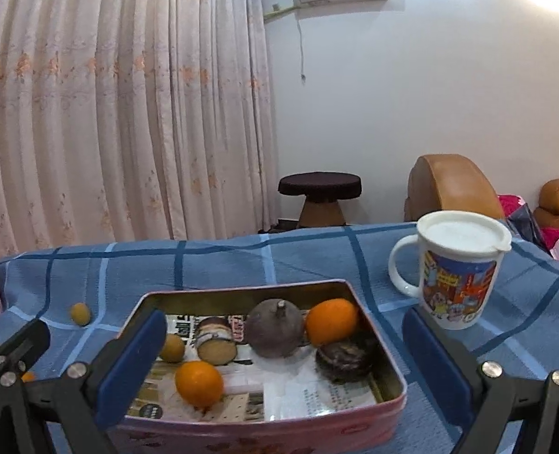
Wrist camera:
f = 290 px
Operator: Tell me the distance from the camera to the dark round fruit at pixel (275, 328). Tell me briefly.
Robot: It's 21.4 cm away.
Operator: Which is nearer in depth, the spot at pixel (309, 353) or the tin at pixel (263, 434)? Tell me briefly.
Robot: Looks like the tin at pixel (263, 434).
Operator: Report the depth value at the spot at pixel (154, 87). Tell me briefly.
Robot: Its depth is about 128.1 cm.
Operator: 50 cm: is the spot at pixel (497, 214) farther than that from the camera?
Robot: yes
Operator: Is the spot at pixel (132, 451) further away from the camera than the mug at pixel (459, 269)?
Robot: no
Operator: Find the depth of the spot at pixel (135, 216). Tell me briefly.
Robot: Its depth is about 132.2 cm.
